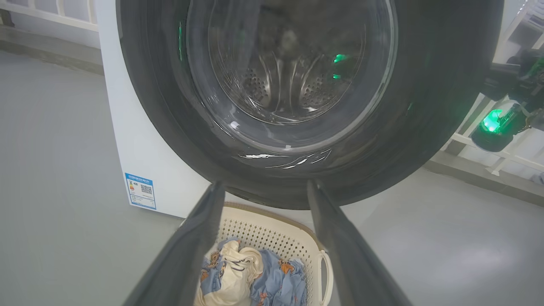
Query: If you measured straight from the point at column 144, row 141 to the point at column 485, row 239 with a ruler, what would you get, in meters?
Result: about 1.352 m
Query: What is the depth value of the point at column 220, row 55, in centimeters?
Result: about 35.3 cm
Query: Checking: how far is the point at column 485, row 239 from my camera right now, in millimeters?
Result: about 888 mm
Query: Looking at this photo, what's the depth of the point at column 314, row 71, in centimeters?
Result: about 36.0 cm
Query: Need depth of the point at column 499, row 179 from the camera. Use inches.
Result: about 52.6 in
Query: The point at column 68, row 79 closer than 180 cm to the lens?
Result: yes
